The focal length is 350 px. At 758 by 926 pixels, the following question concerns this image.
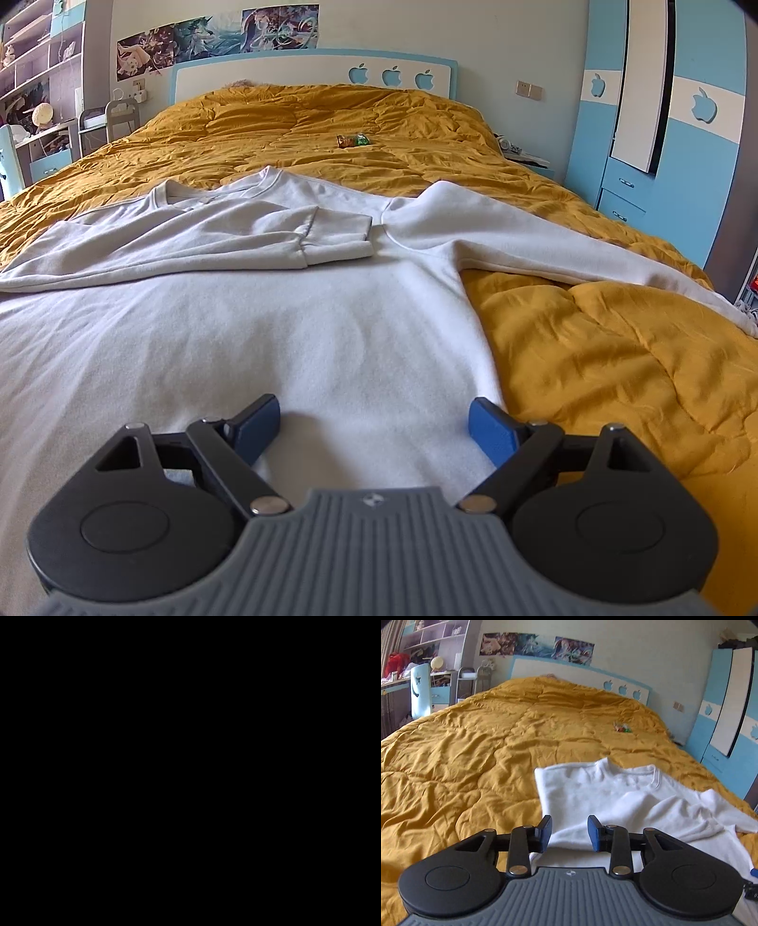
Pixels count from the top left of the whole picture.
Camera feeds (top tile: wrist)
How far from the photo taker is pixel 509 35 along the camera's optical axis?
1397mm

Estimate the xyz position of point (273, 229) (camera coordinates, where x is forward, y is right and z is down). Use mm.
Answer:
(297, -90, -80)

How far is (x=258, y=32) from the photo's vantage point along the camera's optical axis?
1338 millimetres

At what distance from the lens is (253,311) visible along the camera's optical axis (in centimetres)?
19.0

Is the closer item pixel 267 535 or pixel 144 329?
pixel 267 535

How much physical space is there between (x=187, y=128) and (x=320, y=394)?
1.476 meters

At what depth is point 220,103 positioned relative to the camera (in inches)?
48.69

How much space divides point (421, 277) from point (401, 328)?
0.202 ft

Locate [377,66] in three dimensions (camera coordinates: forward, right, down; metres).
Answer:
(1.484, 0.014, -1.299)

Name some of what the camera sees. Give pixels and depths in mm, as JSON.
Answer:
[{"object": "small coloured wrapper", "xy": [354, 140], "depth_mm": 999}, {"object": "headboard", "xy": [308, 76], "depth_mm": 1483}, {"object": "mustard-yellow quilt", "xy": [617, 360], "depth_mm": 166}]

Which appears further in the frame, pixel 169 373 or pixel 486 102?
pixel 486 102

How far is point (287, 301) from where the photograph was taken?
20.2 centimetres

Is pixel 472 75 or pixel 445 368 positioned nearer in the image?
pixel 445 368

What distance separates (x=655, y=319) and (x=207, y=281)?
0.329 meters

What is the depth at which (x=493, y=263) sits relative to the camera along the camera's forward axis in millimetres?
265

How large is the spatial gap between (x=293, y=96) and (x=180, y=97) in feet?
2.489

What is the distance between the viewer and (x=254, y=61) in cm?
140.7

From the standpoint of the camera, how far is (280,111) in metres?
1.263
